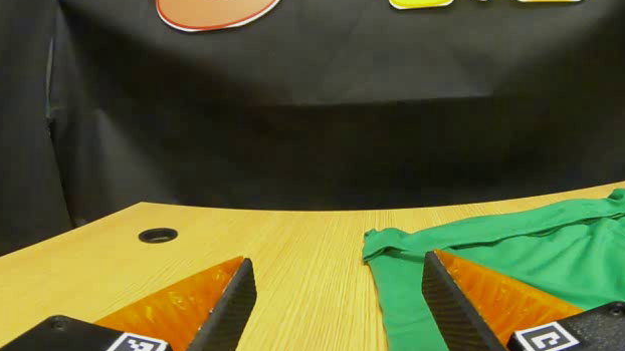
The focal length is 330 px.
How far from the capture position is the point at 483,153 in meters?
0.485

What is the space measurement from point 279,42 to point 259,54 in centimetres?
4.4

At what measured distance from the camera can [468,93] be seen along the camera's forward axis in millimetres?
456

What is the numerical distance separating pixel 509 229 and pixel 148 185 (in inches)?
27.36

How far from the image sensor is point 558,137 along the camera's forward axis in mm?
445

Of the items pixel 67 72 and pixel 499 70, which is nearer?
pixel 499 70

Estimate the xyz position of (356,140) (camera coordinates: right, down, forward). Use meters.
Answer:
(0.072, -0.064, 0.527)

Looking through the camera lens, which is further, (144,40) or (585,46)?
(144,40)

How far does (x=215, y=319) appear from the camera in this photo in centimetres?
9.8

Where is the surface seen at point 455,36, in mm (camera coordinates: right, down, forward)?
(228, -242, 427)

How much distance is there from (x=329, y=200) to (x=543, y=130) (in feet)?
1.329

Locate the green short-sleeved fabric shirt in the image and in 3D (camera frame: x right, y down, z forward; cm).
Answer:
(583,252), at (29.2, 12.1, 25.8)

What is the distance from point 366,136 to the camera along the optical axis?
1.708 ft

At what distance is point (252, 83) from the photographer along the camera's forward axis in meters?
0.541

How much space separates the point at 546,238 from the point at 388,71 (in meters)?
0.367

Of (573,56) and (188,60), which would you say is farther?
(188,60)

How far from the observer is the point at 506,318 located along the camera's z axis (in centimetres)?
8.3

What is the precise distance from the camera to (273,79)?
528mm
